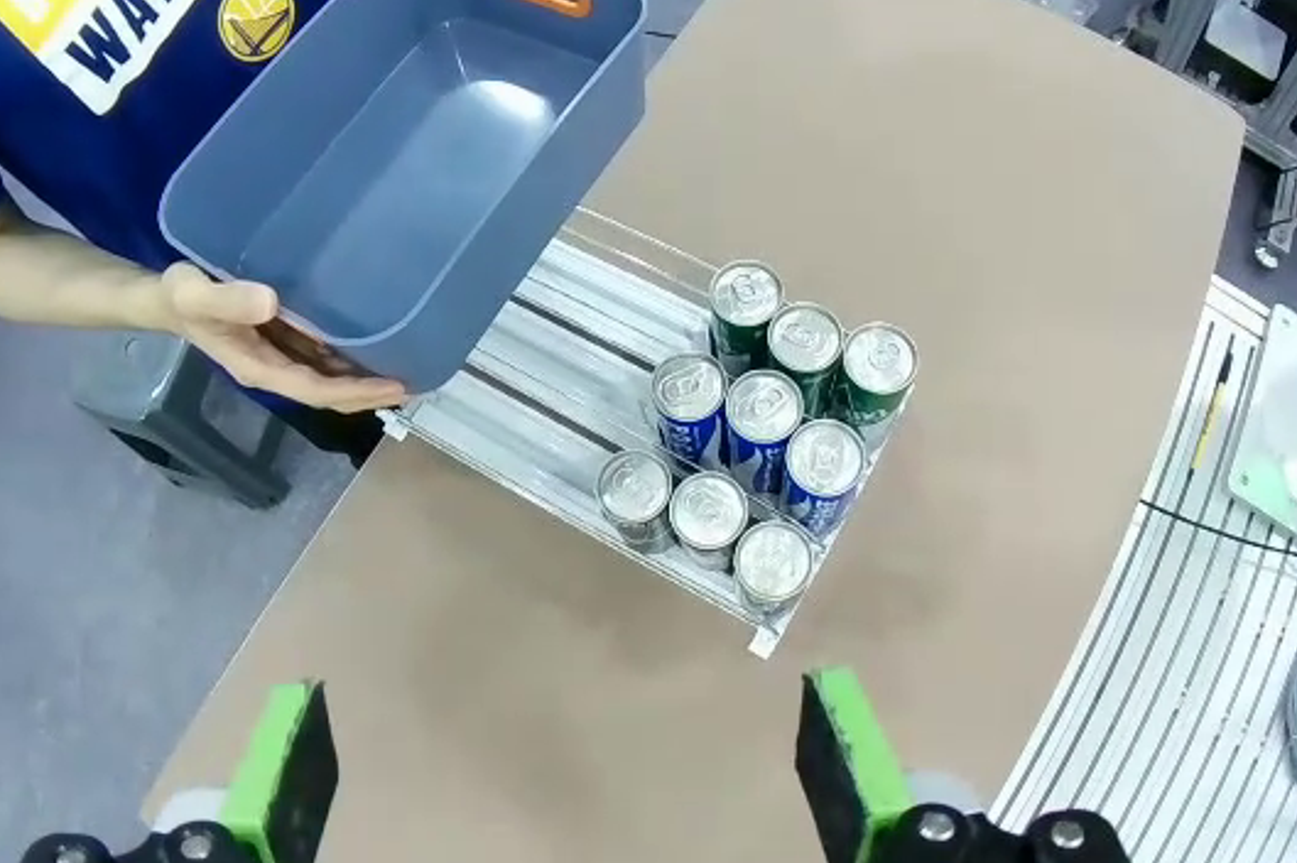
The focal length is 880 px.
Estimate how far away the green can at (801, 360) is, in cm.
60.8
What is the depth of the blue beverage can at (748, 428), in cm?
57.8
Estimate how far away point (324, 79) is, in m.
0.534
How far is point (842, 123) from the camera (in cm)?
79.5
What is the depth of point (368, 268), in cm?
55.2
